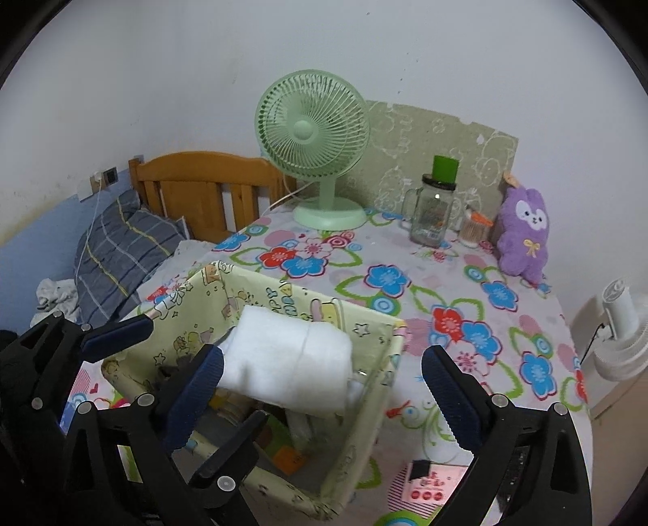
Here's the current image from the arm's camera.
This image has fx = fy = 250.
The depth of the green lid at (445, 169) is 40 centimeters.
From the lens, pixel (330, 425) is about 16 centimeters away.
Comparing how far the green fan at (312, 134) and the yellow cartoon-print fabric basket at (243, 291) are from the camera, the nearer is the yellow cartoon-print fabric basket.
From the lens, pixel (436, 353) is about 10 centimeters away.
Comparing the purple plush toy at (525, 239) with the white padded cushion at (292, 364), the nearer to the camera is the white padded cushion.
